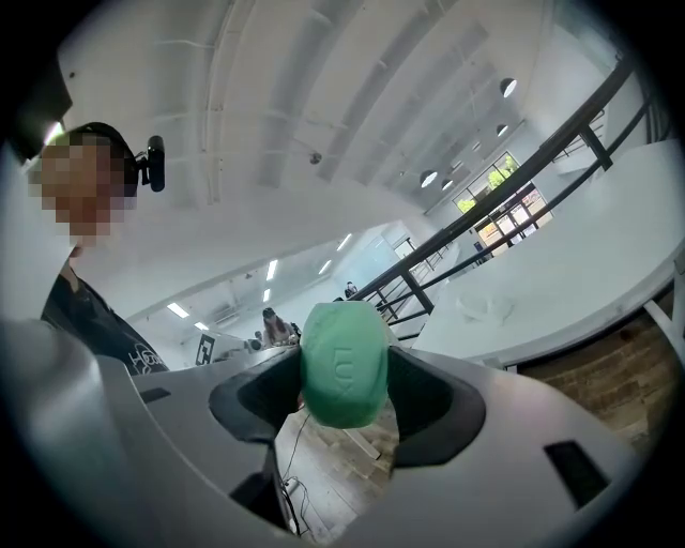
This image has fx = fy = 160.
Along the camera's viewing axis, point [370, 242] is 269.3 inches out.
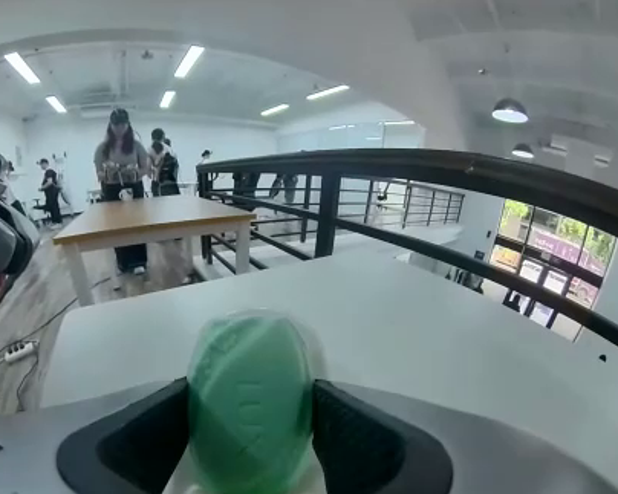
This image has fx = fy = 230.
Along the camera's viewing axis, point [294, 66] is 93.3 inches out.
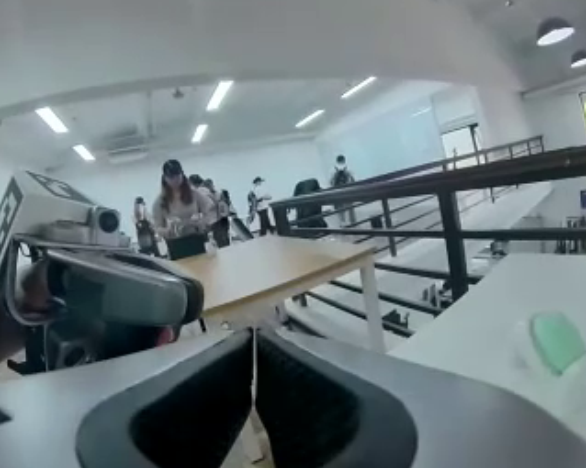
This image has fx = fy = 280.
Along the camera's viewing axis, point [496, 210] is 164.2 inches out.
